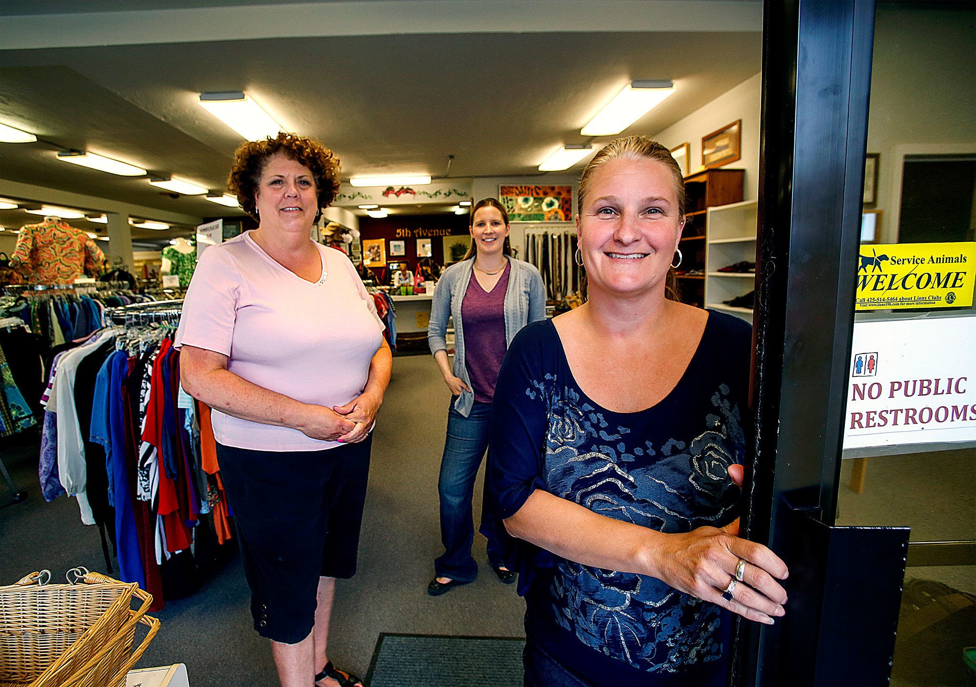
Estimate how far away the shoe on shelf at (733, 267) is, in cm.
437.9
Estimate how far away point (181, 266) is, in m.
3.932
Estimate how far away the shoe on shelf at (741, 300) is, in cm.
443.8
